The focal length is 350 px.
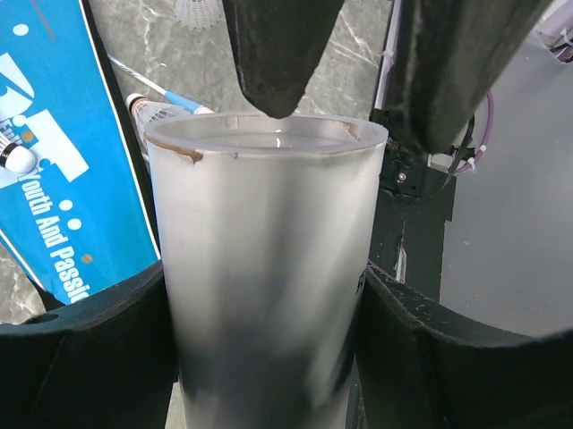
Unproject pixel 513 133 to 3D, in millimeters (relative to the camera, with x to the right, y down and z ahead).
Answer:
(329, -120, 500)

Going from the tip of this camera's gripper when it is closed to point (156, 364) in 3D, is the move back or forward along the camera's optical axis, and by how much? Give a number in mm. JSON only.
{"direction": "back", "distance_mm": 46}

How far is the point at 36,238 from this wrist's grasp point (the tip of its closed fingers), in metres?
0.293

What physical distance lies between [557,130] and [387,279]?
57.2cm

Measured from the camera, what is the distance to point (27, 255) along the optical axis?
32.3 cm

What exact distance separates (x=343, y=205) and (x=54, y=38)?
18.38 inches

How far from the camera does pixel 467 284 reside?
1.328 ft

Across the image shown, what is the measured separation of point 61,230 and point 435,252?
403 mm

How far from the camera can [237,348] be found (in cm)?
8.7

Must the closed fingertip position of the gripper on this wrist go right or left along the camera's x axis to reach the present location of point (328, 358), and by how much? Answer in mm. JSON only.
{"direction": "right", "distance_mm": 18}

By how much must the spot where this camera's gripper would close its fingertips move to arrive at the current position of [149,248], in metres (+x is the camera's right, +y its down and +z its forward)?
(-0.125, 0.013, 0.188)

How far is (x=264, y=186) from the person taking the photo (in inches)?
2.76

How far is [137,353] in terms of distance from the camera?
0.296ft

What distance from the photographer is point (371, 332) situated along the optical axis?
0.106 metres

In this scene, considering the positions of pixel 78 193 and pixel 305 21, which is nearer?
pixel 305 21

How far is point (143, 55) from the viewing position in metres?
0.450

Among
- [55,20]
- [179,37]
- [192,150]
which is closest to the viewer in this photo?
[192,150]

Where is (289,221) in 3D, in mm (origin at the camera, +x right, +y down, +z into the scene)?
(1, 1, 74)

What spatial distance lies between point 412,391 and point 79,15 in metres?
0.513

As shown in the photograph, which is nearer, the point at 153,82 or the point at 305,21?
the point at 305,21

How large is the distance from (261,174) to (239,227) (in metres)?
0.013

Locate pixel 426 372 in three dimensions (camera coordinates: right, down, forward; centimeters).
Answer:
(2.6, 2.9, 6.5)

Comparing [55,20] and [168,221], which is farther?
[55,20]

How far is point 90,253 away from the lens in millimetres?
335

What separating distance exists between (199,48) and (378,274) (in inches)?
17.92

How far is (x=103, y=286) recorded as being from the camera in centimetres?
32.6

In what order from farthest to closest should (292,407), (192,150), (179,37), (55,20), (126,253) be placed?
(179,37), (55,20), (126,253), (292,407), (192,150)
